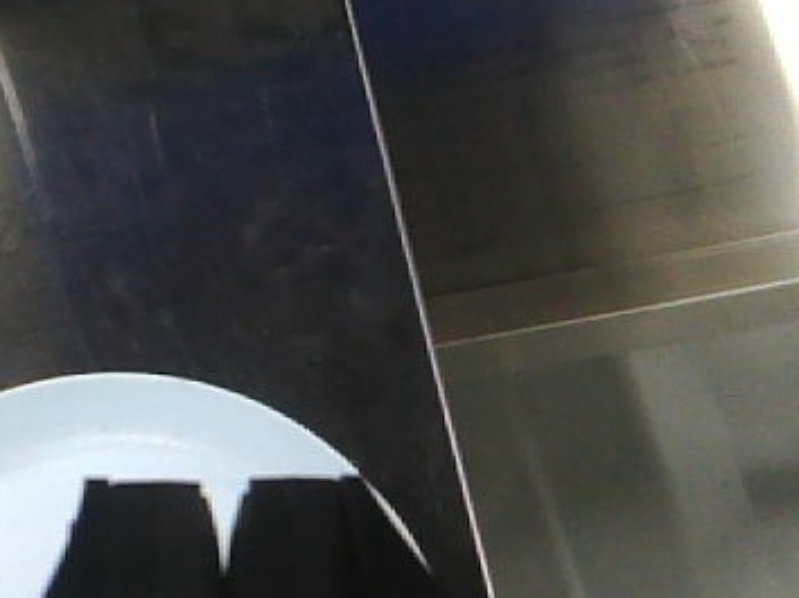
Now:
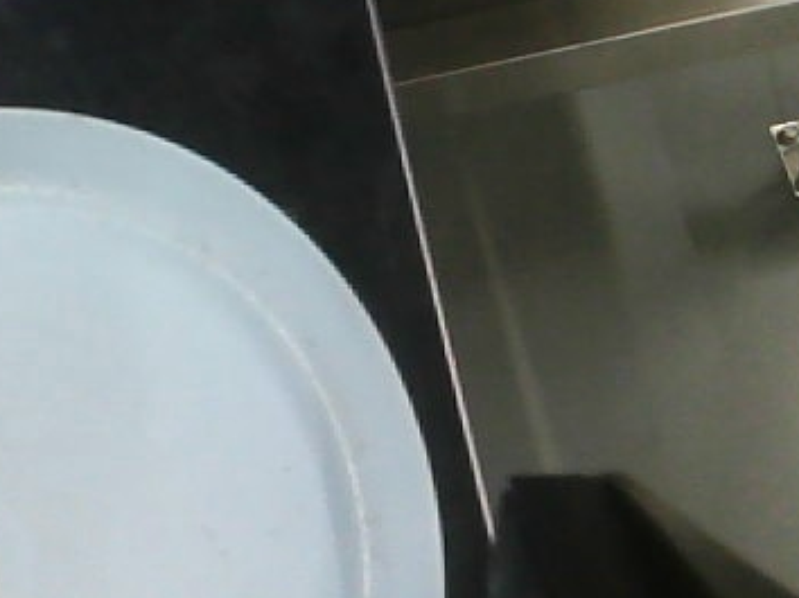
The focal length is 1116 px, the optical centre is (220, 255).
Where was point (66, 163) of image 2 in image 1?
[173, 418]
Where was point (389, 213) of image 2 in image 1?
[436, 465]
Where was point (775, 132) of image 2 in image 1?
out of view
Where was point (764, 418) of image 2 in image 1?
out of view
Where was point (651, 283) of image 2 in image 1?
[713, 543]
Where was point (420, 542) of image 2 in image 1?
out of view
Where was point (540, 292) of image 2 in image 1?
[601, 549]
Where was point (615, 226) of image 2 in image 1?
[673, 485]
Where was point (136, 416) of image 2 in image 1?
out of view
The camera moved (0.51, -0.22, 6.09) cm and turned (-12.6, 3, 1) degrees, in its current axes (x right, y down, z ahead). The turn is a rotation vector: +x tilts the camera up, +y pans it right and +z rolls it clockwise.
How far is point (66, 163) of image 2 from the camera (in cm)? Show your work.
In image 1: (173, 418)
Lens distortion: small
With the camera's turn undone = (173, 418) rotated by (12.6, -3, -1) degrees = (115, 173)
Disparity in x = 115 - 66 = 49 px
Pixels from centre = 115 - 220 = -105 px
Depth = (focal length · move right - pixels from centre · move ahead) / disparity = (1116 · 0.51 - (-105) · 6.09) / 49 = (569.16 - (-639.45)) / 49 = 1208.61 / 49 = 24.7 cm
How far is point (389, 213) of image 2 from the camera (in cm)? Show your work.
In image 1: (436, 465)
Lens distortion: small
With the camera's turn undone = (436, 465) rotated by (12.6, -3, -1) degrees = (374, 213)
Disparity in x = 374 - 389 = -15 px
Pixels from centre = 374 - 220 = 154 px
Depth = (focal length · move right - pixels from centre · move ahead) / disparity = (1116 · 0.51 - 154 · 6.09) / (-15) = (569.16 - 937.86) / (-15) = -368.7 / (-15) = 24.6 cm
